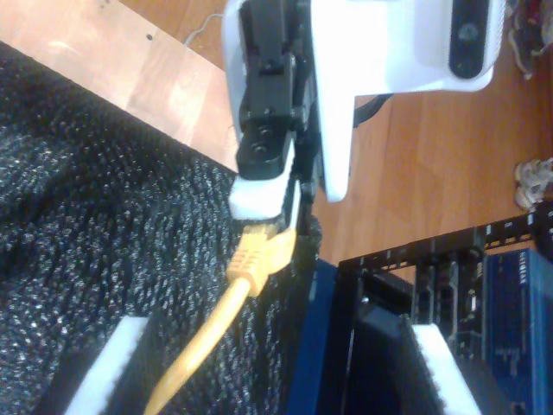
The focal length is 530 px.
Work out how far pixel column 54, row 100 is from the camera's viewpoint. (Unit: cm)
About 46.6cm.
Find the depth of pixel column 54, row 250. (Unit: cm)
About 43.9cm.
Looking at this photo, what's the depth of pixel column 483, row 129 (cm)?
About 289.1cm.
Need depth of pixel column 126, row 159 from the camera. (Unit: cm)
About 49.6cm.
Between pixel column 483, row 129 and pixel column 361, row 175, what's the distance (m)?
About 1.111m.
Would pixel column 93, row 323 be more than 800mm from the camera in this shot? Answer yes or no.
No.
